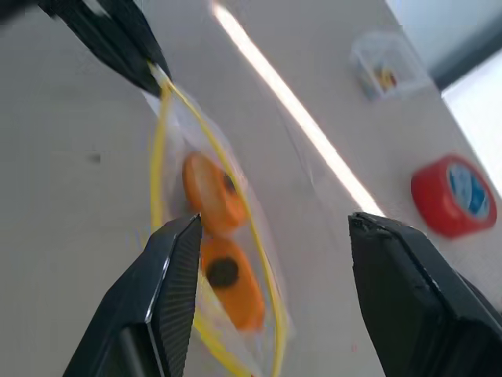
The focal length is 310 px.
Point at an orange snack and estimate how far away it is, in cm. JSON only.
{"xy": [213, 196], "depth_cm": 24.9}
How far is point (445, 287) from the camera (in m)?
0.061
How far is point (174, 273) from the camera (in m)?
0.071
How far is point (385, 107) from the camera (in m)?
0.486
